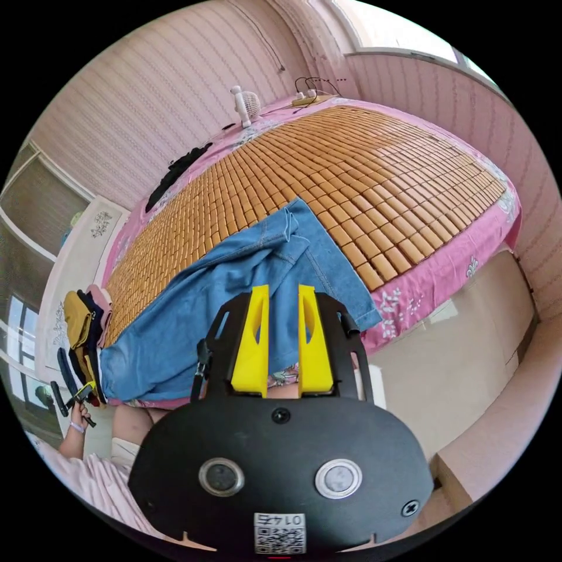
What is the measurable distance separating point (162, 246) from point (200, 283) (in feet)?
1.213

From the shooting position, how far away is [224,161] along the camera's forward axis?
0.576 metres

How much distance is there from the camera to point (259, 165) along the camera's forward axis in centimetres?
42.8

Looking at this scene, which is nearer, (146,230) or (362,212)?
(362,212)

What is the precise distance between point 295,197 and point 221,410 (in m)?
0.344

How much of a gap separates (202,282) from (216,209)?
244mm

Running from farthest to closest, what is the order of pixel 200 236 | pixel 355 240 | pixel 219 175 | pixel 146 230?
pixel 146 230
pixel 219 175
pixel 200 236
pixel 355 240

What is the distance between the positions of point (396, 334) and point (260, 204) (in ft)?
1.179

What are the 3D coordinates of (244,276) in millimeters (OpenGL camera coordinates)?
(-62, 18, -265)

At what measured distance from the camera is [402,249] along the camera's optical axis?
19.3 centimetres

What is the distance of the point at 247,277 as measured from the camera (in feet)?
0.865

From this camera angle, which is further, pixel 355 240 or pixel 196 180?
pixel 196 180

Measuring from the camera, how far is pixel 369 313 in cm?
18.5

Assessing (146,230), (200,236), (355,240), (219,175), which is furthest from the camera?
(146,230)

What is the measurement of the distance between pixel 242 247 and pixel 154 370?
0.349 m

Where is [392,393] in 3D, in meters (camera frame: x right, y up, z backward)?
(0.443, -0.430, -0.491)

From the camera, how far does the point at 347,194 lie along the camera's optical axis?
10.35 inches

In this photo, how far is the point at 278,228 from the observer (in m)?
0.263

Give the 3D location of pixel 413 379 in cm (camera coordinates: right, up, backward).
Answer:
(52.6, -37.1, -47.5)

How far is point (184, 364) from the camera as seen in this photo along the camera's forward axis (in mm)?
260

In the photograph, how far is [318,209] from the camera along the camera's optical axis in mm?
272

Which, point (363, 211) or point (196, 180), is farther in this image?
point (196, 180)

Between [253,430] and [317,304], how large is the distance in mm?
73
